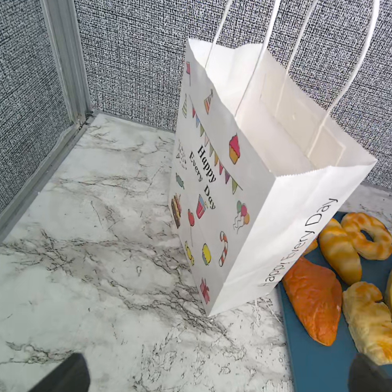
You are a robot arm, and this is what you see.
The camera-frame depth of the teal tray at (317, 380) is 371 mm.
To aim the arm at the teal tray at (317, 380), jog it 145 mm to the right and 270 mm down.
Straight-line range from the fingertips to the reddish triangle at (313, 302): 343 mm.
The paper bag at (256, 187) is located 148 mm from the end effector's fingertips.
